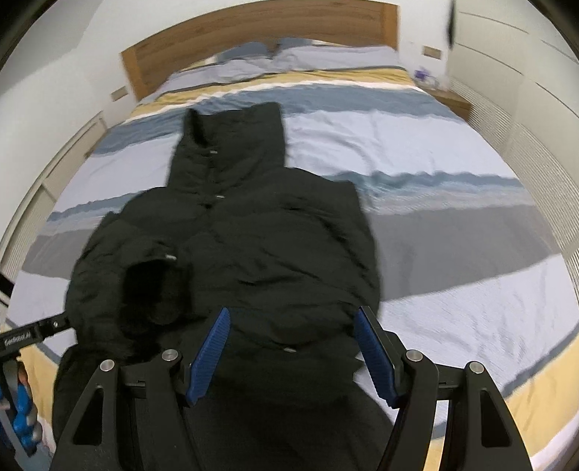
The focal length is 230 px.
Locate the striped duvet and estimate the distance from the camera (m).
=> (455, 234), 0.32m
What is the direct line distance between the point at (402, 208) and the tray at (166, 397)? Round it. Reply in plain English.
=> I can't find the tray in this picture.
